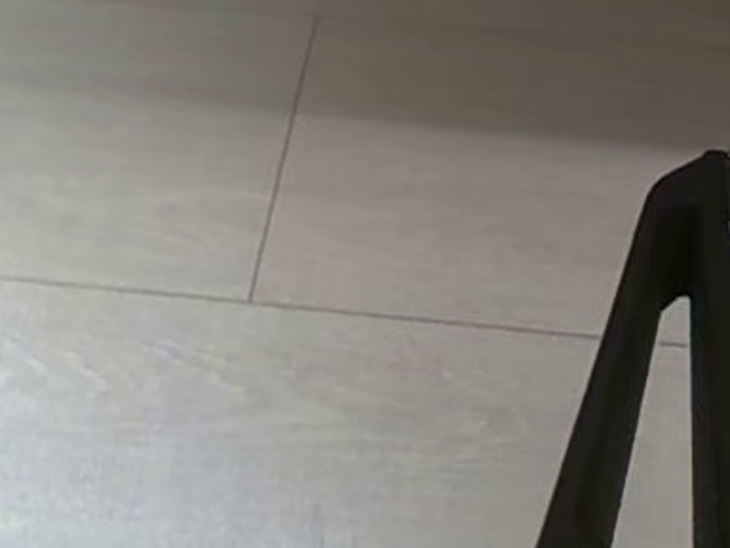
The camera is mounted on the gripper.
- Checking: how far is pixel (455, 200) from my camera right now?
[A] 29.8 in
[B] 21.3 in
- A
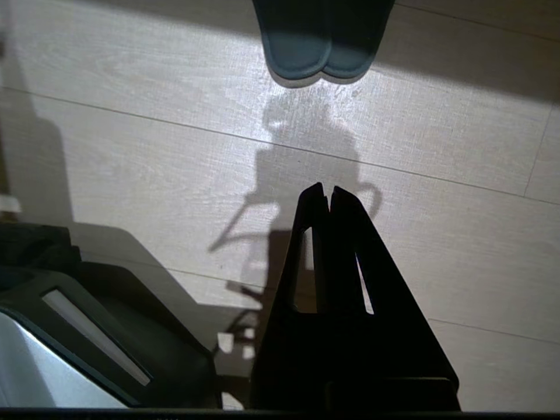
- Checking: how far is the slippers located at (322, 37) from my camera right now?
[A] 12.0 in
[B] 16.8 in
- B
